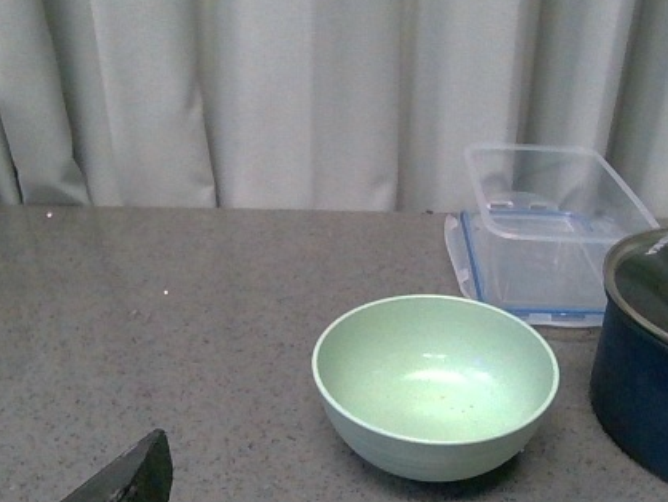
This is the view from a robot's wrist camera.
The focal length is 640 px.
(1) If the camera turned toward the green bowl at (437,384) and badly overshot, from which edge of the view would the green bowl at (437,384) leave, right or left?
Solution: left
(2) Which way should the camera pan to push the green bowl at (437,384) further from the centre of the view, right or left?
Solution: left
